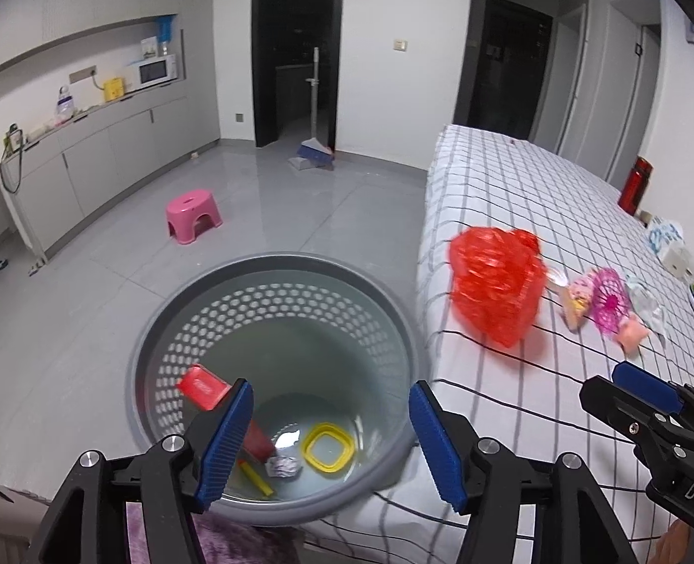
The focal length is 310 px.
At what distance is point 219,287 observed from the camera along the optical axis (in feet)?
1.034

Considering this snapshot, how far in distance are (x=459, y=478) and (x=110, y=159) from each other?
2575mm

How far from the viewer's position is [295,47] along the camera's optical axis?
246.5 cm

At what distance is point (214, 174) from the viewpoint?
7.177ft

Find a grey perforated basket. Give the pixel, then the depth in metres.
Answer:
(183, 323), 0.288 metres

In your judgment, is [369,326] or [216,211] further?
[216,211]

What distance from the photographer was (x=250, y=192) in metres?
1.950

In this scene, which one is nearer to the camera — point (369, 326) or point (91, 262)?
point (369, 326)

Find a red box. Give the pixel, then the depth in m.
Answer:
(205,387), 0.258 m

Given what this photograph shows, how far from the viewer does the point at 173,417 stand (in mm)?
242

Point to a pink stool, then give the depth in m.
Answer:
(192, 216), 1.463 m

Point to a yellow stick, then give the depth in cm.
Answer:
(257, 479), 35.7 cm

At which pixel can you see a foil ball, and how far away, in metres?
(284,467), 0.373 metres

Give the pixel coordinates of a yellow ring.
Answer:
(330, 447)

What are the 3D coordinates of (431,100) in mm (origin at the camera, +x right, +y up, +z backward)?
(641, 1359, -1922)

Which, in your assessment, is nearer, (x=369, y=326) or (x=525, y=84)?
(x=369, y=326)

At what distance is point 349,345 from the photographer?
0.364m

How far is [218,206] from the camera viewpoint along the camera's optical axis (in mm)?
1807

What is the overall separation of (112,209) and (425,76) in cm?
254.0

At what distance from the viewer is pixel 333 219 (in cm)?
174.3

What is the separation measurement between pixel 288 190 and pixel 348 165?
65.9 centimetres

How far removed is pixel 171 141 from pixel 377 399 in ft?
9.076

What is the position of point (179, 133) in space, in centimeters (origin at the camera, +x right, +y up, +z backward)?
(-146.6, 136.2, -219.2)
